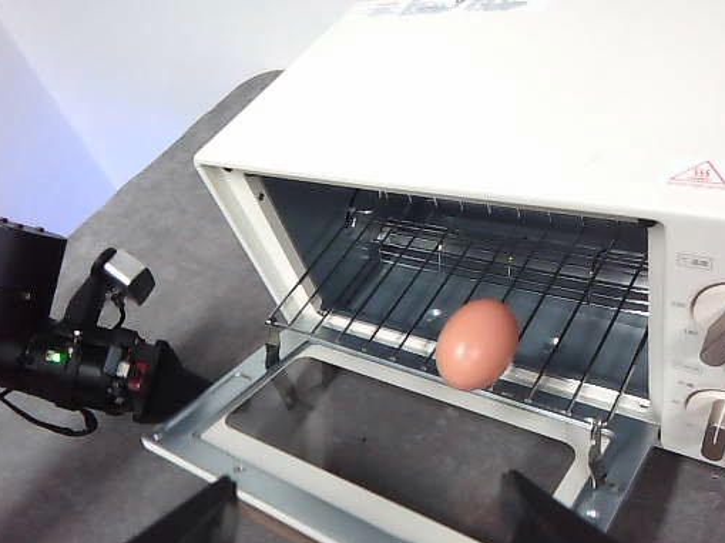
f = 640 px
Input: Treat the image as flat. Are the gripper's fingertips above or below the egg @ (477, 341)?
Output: below
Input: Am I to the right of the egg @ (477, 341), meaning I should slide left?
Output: no
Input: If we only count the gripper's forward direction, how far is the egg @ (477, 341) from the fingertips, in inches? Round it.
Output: 9 inches
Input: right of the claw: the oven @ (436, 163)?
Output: yes
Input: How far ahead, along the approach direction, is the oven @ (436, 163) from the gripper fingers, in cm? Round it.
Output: 24 centimetres
